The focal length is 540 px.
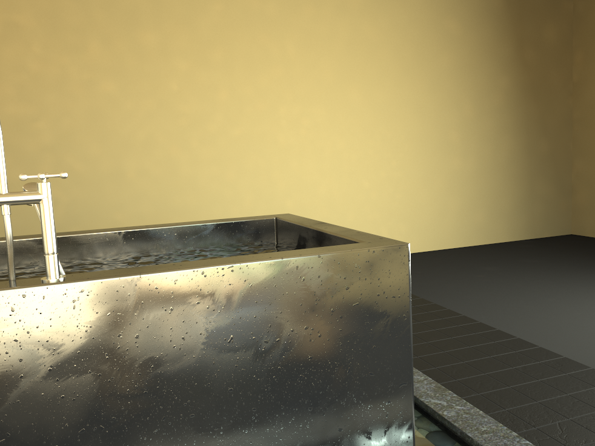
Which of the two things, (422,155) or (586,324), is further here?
(422,155)

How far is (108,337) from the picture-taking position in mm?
1260

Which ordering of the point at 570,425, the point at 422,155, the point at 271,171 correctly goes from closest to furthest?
the point at 570,425, the point at 271,171, the point at 422,155

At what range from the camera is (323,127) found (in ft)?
16.3

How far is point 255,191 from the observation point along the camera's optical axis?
4.82m

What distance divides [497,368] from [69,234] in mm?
1948

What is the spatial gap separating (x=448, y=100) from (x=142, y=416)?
4.82 meters

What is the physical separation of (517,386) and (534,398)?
12cm

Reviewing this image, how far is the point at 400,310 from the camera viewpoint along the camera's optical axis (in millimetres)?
1520

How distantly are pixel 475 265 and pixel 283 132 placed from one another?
207cm

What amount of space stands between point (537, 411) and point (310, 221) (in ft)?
3.72

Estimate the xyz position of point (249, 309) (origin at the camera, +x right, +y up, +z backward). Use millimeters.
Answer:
(-123, -220, -1370)

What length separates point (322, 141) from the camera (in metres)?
4.99

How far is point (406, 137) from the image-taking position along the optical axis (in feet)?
17.3

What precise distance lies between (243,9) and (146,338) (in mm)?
3952

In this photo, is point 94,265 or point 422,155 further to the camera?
point 422,155

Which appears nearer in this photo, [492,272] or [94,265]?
[94,265]

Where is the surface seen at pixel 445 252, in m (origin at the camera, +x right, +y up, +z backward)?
(1.49, -0.29, -5.40)

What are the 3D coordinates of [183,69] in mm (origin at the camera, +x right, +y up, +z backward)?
(-956, 1290, -4508)

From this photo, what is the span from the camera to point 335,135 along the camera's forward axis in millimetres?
5026

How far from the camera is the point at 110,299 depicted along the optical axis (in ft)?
4.11

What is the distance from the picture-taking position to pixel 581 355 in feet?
8.47

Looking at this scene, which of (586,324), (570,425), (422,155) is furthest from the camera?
(422,155)
